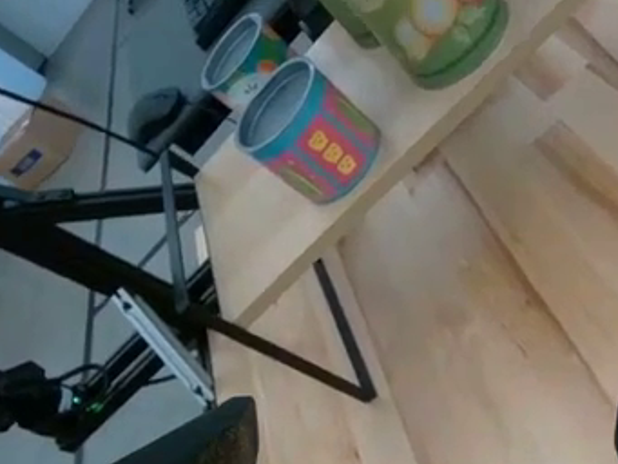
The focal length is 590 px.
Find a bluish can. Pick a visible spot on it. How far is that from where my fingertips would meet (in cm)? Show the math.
Where the fingertips would meet: pixel (447, 419), depth ≈ 10.9 cm
Bluish can: pixel (309, 133), depth ≈ 32.2 cm
Ahead = object depth - fingertip depth = 32.2 - 10.9 = 21.3 cm
Right of the fingertips ≈ -5.5 cm
Down from the fingertips ≈ -12.0 cm
Straight-line distance = √(ahead² + right² + down²) = √(21.3² + (-5.5)² + (-12.0)²) = 25.1 cm
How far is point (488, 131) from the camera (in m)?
0.522
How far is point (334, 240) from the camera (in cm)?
36.3
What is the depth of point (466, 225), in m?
0.491
